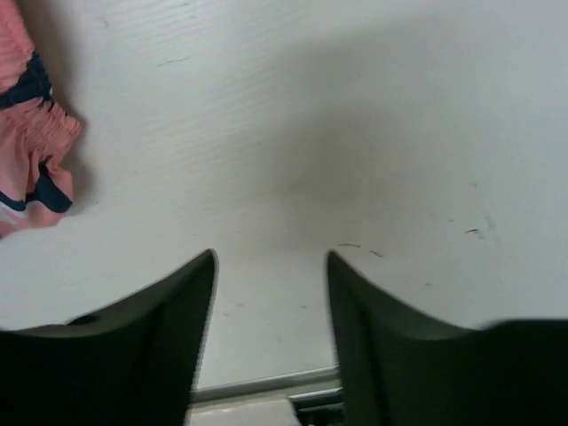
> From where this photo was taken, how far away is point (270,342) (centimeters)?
about 30.7 centimeters
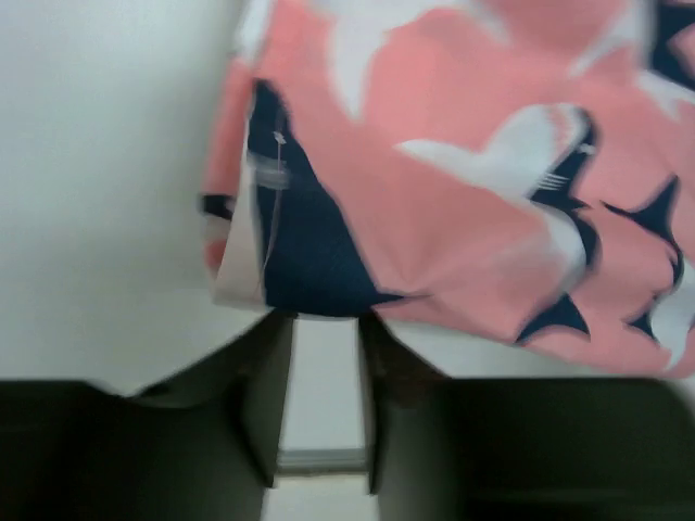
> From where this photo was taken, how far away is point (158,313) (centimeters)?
about 32.8 centimeters
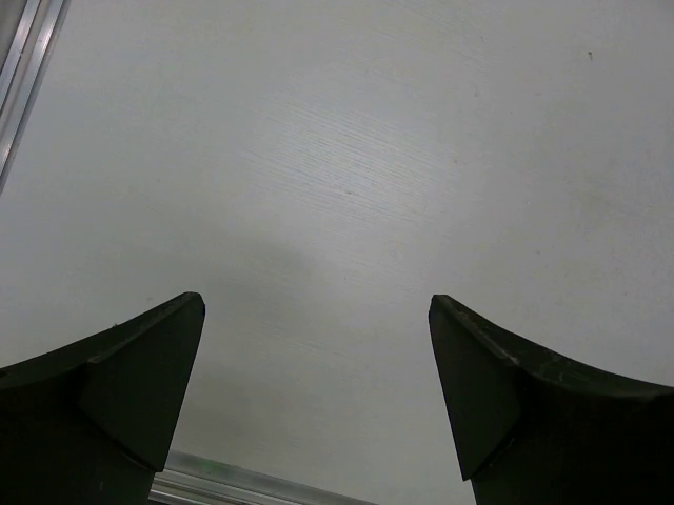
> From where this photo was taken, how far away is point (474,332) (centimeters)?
about 10.4 centimeters
